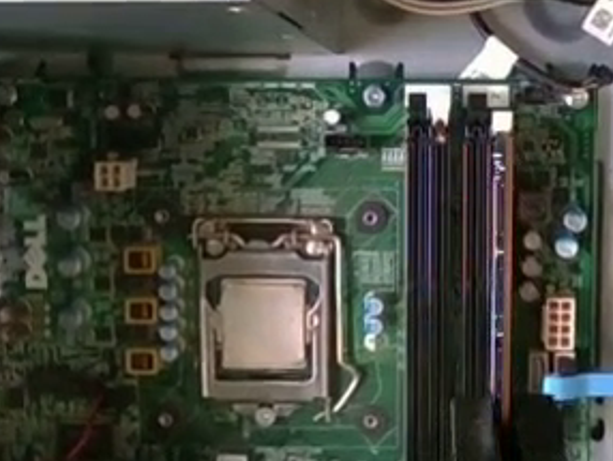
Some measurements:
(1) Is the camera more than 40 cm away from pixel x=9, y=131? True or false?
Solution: false
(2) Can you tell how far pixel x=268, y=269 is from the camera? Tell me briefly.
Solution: It's roughly 31.0 cm from the lens.
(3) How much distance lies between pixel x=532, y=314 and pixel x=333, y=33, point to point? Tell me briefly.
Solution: 12.1 cm or so.
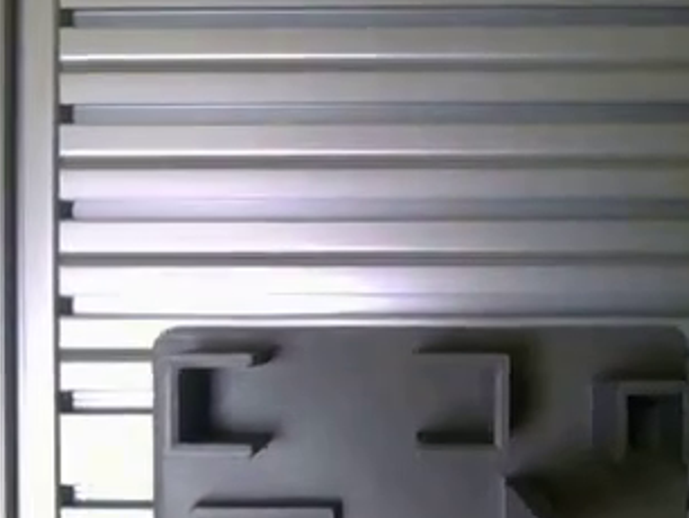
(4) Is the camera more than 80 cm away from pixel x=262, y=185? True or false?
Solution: false
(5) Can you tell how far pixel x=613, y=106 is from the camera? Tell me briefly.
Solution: It's roughly 36.7 cm from the lens.
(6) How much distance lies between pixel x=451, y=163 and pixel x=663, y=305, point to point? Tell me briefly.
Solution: 10.4 cm or so.
